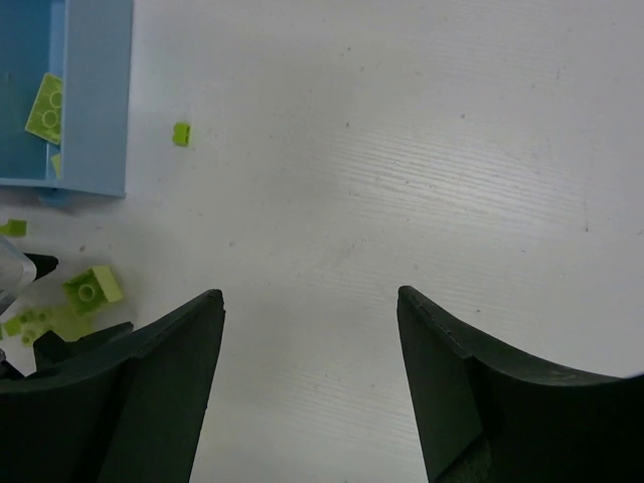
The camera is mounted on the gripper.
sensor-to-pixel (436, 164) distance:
0.302 metres.
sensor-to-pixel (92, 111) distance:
0.278 metres.
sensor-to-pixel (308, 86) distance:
0.310 metres.
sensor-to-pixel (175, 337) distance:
0.101 metres.
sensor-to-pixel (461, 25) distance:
0.299 metres.
